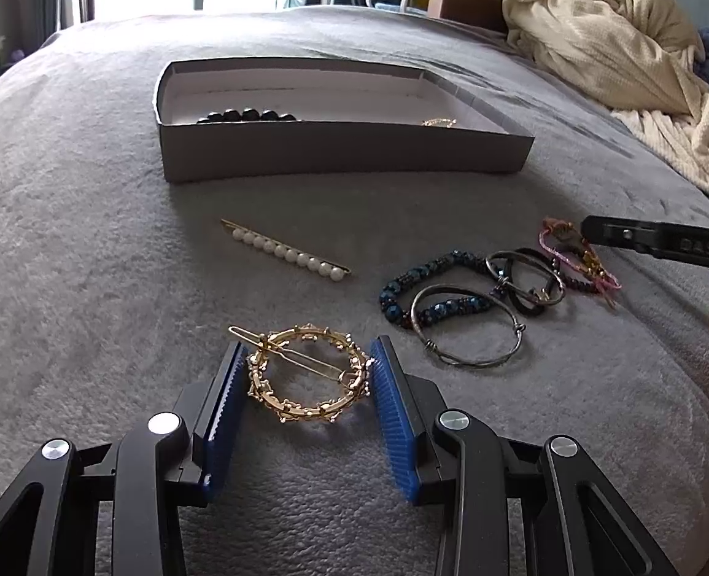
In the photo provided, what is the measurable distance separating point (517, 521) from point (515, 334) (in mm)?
84

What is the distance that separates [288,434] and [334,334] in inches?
1.57

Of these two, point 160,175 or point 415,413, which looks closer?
point 415,413

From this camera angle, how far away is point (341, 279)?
0.163 meters

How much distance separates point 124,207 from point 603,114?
1043 millimetres

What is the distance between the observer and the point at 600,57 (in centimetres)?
73.7

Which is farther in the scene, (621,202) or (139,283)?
(621,202)

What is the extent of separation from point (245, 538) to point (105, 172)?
22.1 cm

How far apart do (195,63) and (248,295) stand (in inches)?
11.20

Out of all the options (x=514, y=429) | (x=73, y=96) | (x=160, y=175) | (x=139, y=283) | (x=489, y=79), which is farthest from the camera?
(x=489, y=79)

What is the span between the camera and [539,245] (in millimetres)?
222

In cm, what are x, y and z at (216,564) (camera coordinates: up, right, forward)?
(-7.0, -3.1, 7.1)

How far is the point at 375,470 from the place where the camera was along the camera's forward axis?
99 mm

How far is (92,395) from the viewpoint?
0.317 ft

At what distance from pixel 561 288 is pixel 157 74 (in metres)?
0.459

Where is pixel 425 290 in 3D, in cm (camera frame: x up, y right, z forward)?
(-0.1, 3.1, 16.4)

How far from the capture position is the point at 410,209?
0.217m

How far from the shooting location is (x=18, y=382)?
0.291ft

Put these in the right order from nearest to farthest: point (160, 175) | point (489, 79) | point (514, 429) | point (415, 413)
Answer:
point (415, 413)
point (514, 429)
point (160, 175)
point (489, 79)

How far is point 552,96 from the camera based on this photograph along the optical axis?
0.699 metres

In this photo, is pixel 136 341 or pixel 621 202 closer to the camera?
pixel 136 341

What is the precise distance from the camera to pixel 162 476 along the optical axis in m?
0.061

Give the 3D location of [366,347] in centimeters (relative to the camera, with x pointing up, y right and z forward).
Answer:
(-2.2, 0.5, 13.8)
